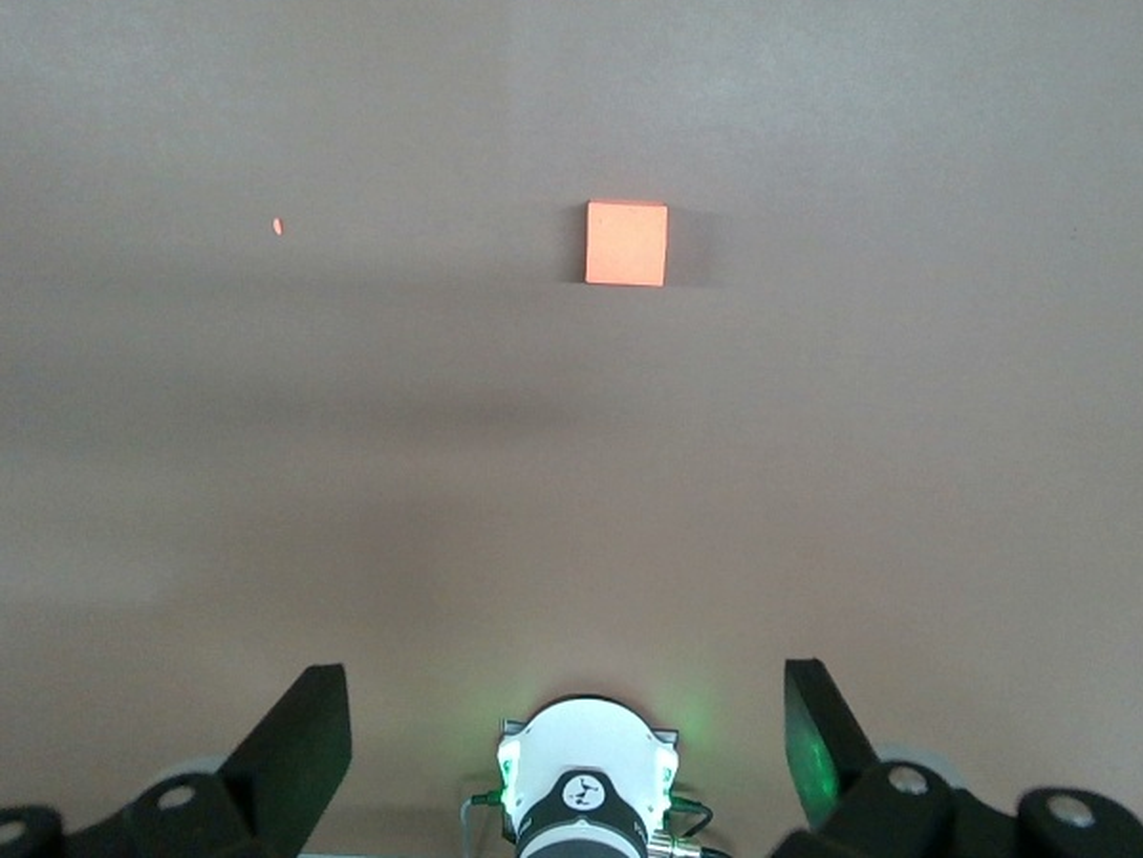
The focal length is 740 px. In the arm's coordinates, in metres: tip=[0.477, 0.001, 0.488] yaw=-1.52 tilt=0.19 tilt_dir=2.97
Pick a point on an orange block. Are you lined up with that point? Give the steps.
Orange block: at (627, 243)
Spot straight below the gripper: (622, 298)
Offset right in the picture: about 0.007 m
Offset up in the picture: about 0.051 m
Picture right, in the arm's axes = (cos(yaw), sin(yaw)) = (cos(-1.52), sin(-1.52)) = (0.051, -0.999)
Picture up, in the arm's axes = (-sin(yaw), cos(yaw)) = (0.999, 0.051)
Move = offset right * picture right + offset up * picture up = 0.007 * (0.051, -0.999) + 0.051 * (0.999, 0.051) = (0.051, -0.004) m
New position = tip + move = (0.477, 0.001) + (0.051, -0.004) = (0.528, -0.003) m
Distance to move = sqrt(0.051^2 + (-0.004)^2) = 0.051 m
Lined up (within 0.02 m)? 0.051 >= 0.02, so no
